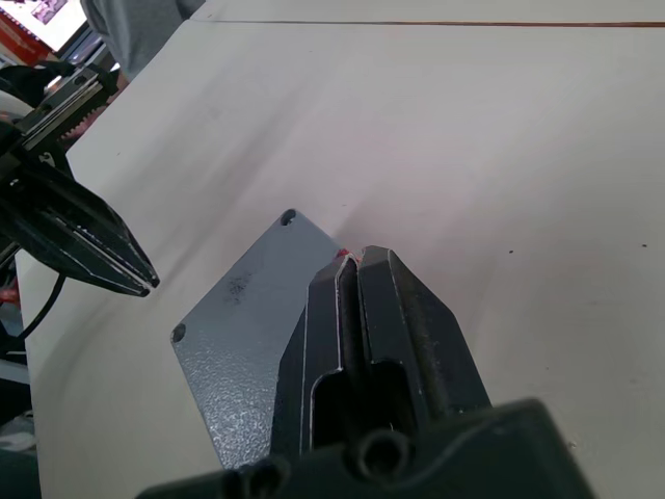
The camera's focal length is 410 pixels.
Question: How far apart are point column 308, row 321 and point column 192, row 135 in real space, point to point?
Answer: 29.4 cm

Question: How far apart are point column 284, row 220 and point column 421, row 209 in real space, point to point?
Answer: 5.7 cm

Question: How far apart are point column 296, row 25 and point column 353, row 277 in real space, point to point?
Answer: 33.2 cm

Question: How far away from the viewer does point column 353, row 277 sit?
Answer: 8.1 cm

